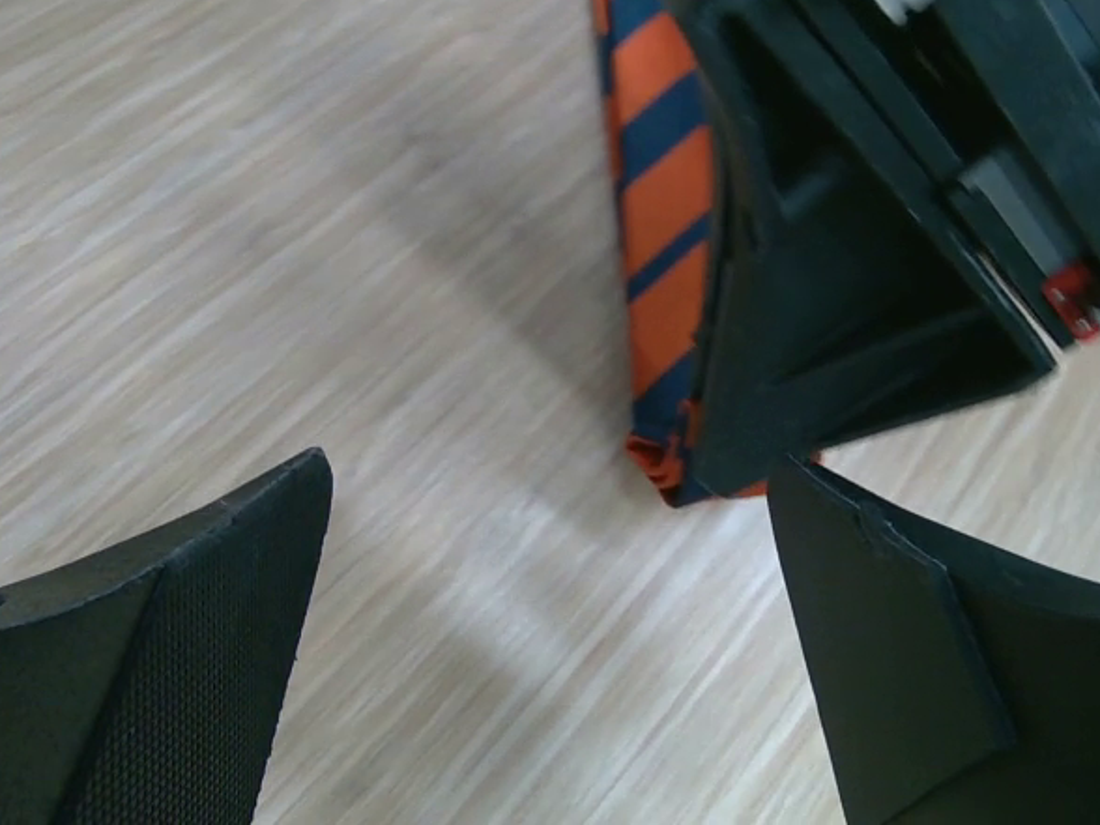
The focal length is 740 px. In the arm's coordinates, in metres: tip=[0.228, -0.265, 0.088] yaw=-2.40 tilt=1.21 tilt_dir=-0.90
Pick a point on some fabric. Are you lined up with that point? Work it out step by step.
Fabric: pixel (655, 118)
Going straight down, the gripper lands at: (515, 521)
Gap right in the picture ≈ 0.047 m
Gap up in the picture ≈ 0.144 m
Picture right, in the arm's axes = (cos(yaw), sin(yaw)) = (cos(-2.40), sin(-2.40)) = (-0.737, -0.675)
Picture up, in the arm's axes = (-sin(yaw), cos(yaw)) = (0.675, -0.737)
Move = gap right × picture right + gap up × picture up = 0.047 × (-0.737, -0.675) + 0.144 × (0.675, -0.737) = (0.063, -0.138) m
New position = tip + move = (0.228, -0.265) + (0.063, -0.138) = (0.291, -0.403) m
Distance to move = √(0.063² + (-0.138)²) = 0.152 m
Lined up (within 0.02 m)? 0.152 ≥ 0.02, so no
